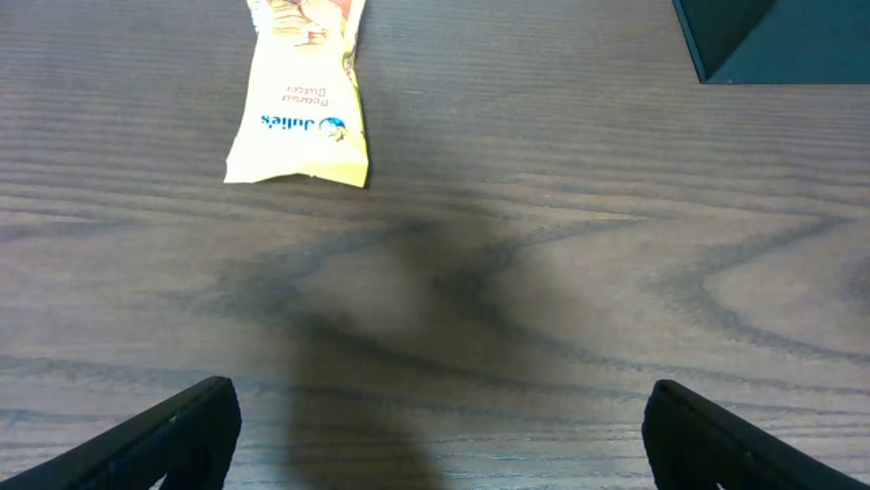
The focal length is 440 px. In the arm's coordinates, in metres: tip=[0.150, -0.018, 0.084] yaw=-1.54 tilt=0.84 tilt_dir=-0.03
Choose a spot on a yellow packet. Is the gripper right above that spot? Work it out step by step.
Yellow packet: at (301, 136)
Spot straight below the gripper: (418, 411)
Offset right in the image ≈ -0.059 m
Offset up in the image ≈ 0.119 m
Image right, in the arm's axes = (cos(yaw), sin(yaw)) = (cos(-1.54), sin(-1.54)) = (0.031, -1.000)
Image up, in the arm's axes = (-sin(yaw), cos(yaw)) = (1.000, 0.031)
Move = offset right * image right + offset up * image up = -0.059 * (0.031, -1.000) + 0.119 * (1.000, 0.031) = (0.117, 0.063) m
Goal = tip + move = (0.150, -0.018) + (0.117, 0.063) = (0.267, 0.045) m
Length of the move = sqrt(0.117^2 + 0.063^2) = 0.133 m
Lined up (within 0.02 m)? 0.133 >= 0.02, so no
